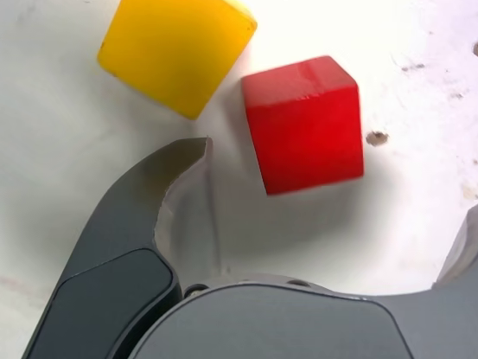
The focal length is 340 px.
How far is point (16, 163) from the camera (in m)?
0.183
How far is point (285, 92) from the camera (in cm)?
12.4
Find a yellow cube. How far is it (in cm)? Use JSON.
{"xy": [176, 39], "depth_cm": 10.8}
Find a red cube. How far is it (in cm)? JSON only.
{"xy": [303, 125], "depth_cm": 12.0}
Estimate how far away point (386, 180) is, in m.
0.182
